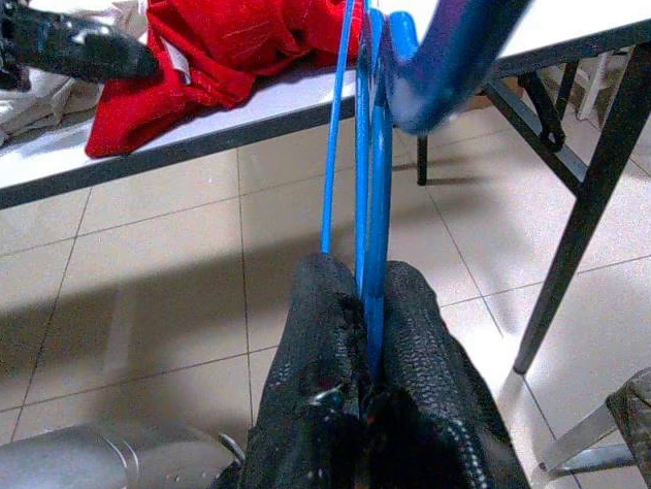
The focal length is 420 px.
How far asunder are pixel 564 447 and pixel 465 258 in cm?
46.8

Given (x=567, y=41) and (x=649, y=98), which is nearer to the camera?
(x=567, y=41)

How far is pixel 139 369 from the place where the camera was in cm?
100.2

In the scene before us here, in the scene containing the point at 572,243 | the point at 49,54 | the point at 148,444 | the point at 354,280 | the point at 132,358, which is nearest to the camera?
the point at 354,280

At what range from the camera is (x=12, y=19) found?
233 millimetres

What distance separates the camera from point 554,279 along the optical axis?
2.231 feet

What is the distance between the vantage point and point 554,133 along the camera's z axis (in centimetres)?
53.2

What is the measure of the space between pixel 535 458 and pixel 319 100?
2.571ft

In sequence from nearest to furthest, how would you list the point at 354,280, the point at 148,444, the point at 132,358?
the point at 354,280 < the point at 148,444 < the point at 132,358

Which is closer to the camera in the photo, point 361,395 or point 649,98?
point 361,395

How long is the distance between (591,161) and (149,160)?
1.702 feet

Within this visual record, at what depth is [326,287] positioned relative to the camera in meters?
0.074

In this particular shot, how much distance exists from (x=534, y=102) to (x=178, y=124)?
1.355 feet

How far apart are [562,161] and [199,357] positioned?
0.853m

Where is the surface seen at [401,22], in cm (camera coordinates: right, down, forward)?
(1.3, -3.8, 6.9)

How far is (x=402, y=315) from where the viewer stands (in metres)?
0.070

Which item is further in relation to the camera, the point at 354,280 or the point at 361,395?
the point at 354,280

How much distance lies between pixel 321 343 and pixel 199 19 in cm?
27.4

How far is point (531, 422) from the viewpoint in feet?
2.603

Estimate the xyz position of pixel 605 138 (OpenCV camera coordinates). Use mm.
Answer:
(334, -126, 486)

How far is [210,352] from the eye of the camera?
3.265 ft

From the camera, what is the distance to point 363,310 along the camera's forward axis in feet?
0.238

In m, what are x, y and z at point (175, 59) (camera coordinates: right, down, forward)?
(-0.103, -0.128, 0.283)
